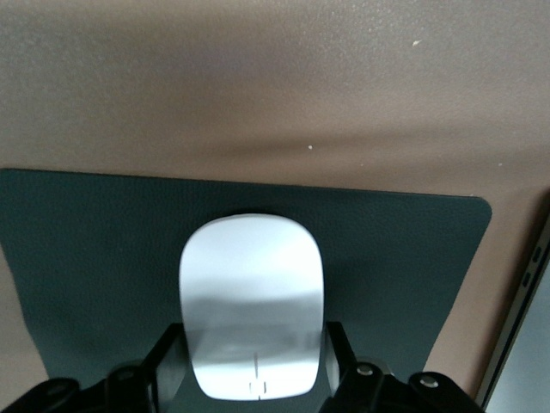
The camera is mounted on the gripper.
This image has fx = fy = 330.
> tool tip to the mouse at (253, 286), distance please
around 4.5cm
